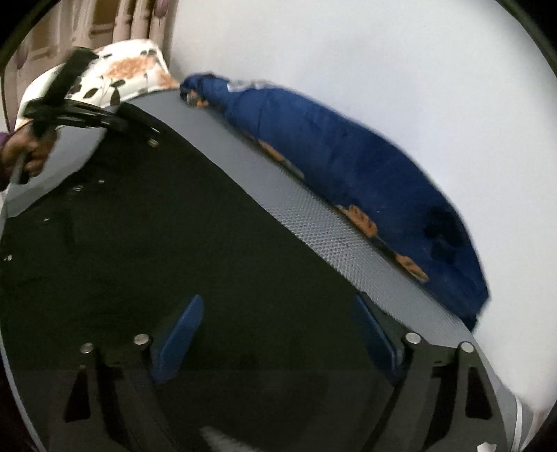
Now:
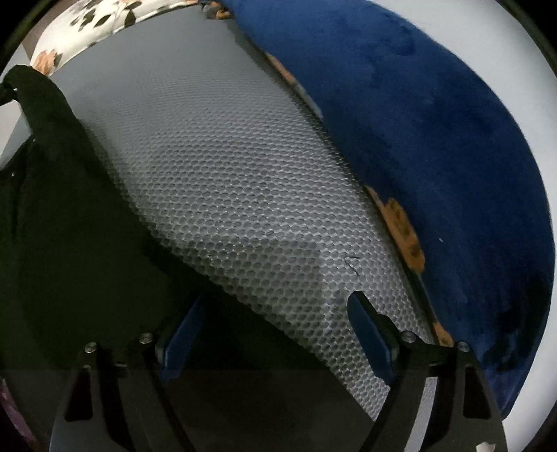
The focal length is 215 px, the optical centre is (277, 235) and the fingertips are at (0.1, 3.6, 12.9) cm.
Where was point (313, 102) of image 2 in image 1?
[295, 169]
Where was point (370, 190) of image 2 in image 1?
[337, 206]
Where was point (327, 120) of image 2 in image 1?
[307, 178]
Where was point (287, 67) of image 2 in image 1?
[278, 150]
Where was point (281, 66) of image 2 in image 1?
[272, 150]
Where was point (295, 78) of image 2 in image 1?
[284, 157]
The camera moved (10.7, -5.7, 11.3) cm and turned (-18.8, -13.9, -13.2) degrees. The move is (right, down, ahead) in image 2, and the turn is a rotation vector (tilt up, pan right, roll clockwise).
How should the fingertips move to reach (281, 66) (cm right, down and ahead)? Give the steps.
In image 1: (272, 150)
Lens distortion: noticeable, but triangulation still works here
Corrected for the turn = (272, 150) rotated by (18.8, 13.9, 13.2) degrees = (365, 55)
Shift in x = 365 − 281 = 84 px
Pixels from centre = 365 − 277 = 88 px
Depth = (focal length × move right − pixels from centre × move ahead) / shift = (215 × 10.7 − 88 × 11.3) / 84 = (2300.5 − 994.4) / 84 = 1306.1 / 84 = 15.5 cm
Right of the camera ≈ 0.4 cm
Down from the camera ≈ -15.9 cm
From the fingertips = (right, down, depth) − fingertips = (0.4, -15.9, 15.5) − (0.1, 3.6, 12.9) = (0.3, -19.5, 2.6) cm
Would closing now pinch that exact spot? no
